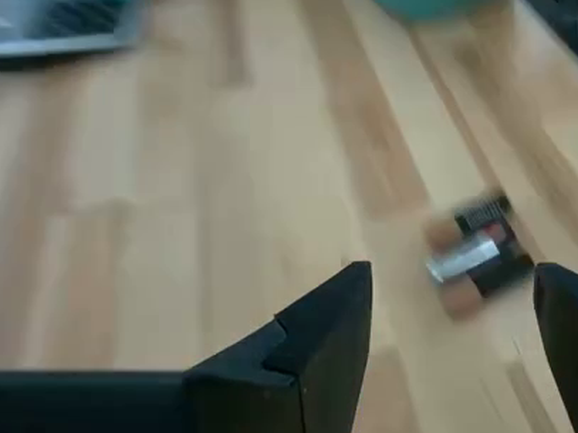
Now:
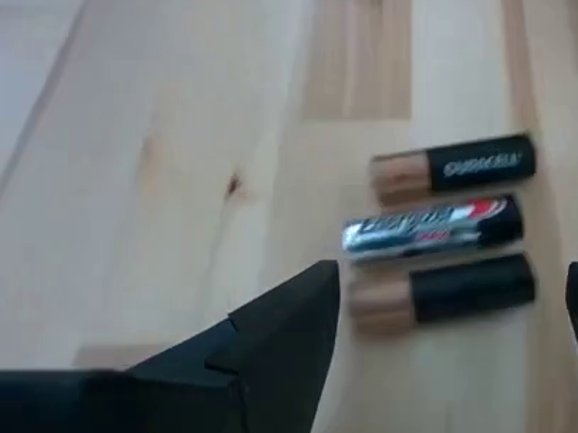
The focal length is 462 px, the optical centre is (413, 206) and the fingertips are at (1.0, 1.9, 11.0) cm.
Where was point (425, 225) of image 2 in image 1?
[469, 253]
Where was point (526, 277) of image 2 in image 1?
[531, 265]
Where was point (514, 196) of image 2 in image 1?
[508, 225]
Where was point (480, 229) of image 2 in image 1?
[498, 248]
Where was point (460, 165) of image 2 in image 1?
[474, 219]
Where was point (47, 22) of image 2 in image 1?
[182, 203]
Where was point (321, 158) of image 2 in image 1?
[391, 236]
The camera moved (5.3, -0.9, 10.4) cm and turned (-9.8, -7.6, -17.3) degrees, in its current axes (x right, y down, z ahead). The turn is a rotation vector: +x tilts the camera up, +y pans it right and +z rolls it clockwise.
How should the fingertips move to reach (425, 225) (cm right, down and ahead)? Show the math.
In image 1: (469, 253)
Lens distortion: small
Corrected for the turn = (469, 253) rotated by (9.8, 7.6, 17.3) degrees = (526, 199)
Parallax in x = 526 − 425 = 101 px
Pixels from centre = 526 − 413 = 113 px
Depth = (focal length × move right − pixels from centre × move ahead) / parallax = (462 × 5.3 − 113 × 10.4) / 101 = (2448.6 − 1175.2) / 101 = 1273.4 / 101 = 12.6 cm
Right of the camera = (x − centre x) × depth / focal length = (425 − 413) × 12.6 / 462 = 0.3 cm
Down from the camera = (y − centre y) × depth / focal length = (225 − 206) × 12.6 / 462 = 0.5 cm
From the fingertips = (right, down, depth) − fingertips = (0.3, 0.5, 12.6) − (1.0, 1.9, 11.0) = (-0.7, -1.4, 1.6) cm
Between the fingers? no
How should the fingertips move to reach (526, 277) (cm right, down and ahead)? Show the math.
In image 1: (531, 265)
Lens distortion: small
Corrected for the turn = (531, 265) rotated by (9.8, 7.6, 17.3) degrees = (584, 230)
Parallax in x = 584 − 526 = 58 px
Pixels from centre = 584 − 413 = 171 px
Depth = (focal length × move right − pixels from centre × move ahead) / parallax = (462 × 5.3 − 171 × 10.4) / 58 = (2448.6 − 1778.4) / 58 = 670.2 / 58 = 11.6 cm
Right of the camera = (x − centre x) × depth / focal length = (526 − 413) × 11.6 / 462 = 2.8 cm
Down from the camera = (y − centre y) × depth / focal length = (277 − 206) × 11.6 / 462 = 1.8 cm
From the fingertips = (right, down, depth) − fingertips = (2.8, 1.8, 11.6) − (1.0, 1.9, 11.0) = (1.8, -0.1, 0.6) cm
Between the fingers? maybe
